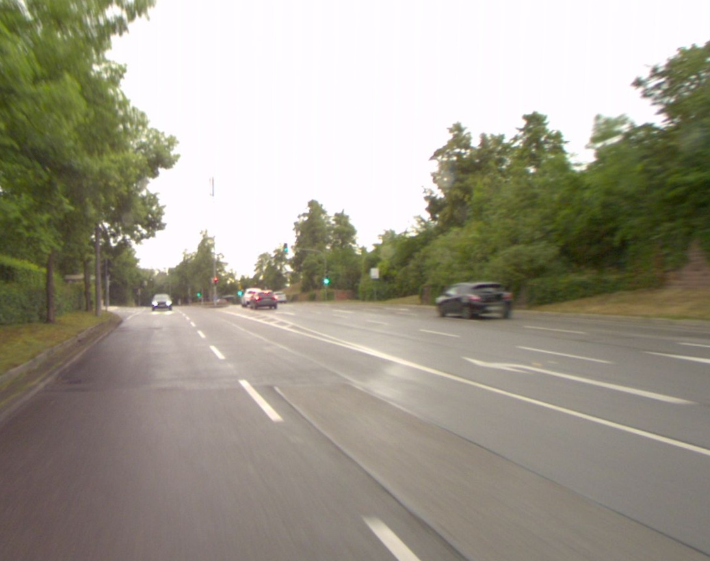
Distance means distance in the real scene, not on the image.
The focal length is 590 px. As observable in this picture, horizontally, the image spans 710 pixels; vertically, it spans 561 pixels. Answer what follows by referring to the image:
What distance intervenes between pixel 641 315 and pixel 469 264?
14073mm

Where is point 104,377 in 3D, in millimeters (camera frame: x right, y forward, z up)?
(-4822, 10530, -1883)

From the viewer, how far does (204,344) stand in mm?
15789

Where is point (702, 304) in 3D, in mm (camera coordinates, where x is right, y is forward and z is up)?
(9552, 21879, -781)

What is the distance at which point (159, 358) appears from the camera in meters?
13.4

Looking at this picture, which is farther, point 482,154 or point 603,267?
point 482,154

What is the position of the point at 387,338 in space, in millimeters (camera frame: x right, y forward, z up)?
(577, 17049, -1580)

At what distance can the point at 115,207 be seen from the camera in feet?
63.9

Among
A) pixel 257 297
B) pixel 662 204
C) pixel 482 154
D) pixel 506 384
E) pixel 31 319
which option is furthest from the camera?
pixel 482 154

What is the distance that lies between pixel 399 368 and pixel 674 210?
57.5 feet

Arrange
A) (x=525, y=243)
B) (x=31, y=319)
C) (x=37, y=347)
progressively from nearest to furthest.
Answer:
(x=37, y=347) < (x=31, y=319) < (x=525, y=243)

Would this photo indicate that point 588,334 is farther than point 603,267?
No

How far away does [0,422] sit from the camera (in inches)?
241

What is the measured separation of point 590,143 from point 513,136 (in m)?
45.6

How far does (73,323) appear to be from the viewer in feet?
64.0

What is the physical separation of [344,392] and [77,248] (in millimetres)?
13445

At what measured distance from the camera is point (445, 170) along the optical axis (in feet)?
157

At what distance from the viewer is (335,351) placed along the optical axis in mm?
14049

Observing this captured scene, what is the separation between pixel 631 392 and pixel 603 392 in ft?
0.97

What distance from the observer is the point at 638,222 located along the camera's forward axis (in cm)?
2714

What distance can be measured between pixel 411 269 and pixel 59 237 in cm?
3841

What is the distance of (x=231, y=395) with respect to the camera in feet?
28.4

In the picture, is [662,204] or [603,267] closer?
[662,204]
